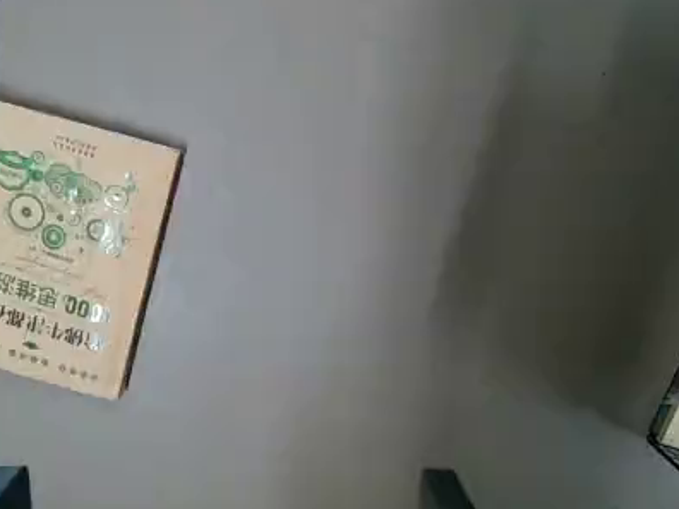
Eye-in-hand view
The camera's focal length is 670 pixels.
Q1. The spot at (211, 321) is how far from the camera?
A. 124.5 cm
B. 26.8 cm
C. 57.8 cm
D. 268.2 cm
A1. C. 57.8 cm

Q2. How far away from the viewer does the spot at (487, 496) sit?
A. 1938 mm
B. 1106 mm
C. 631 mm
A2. C. 631 mm

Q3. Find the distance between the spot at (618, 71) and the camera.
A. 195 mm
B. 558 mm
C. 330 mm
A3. B. 558 mm

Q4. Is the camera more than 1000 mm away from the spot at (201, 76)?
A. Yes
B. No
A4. B. No

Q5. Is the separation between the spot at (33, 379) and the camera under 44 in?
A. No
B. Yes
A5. B. Yes

